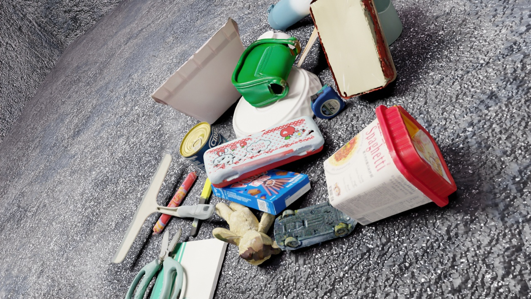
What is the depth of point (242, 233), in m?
0.569
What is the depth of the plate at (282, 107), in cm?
75.7
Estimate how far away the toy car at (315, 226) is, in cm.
53.3
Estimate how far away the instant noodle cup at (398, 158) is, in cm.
47.8
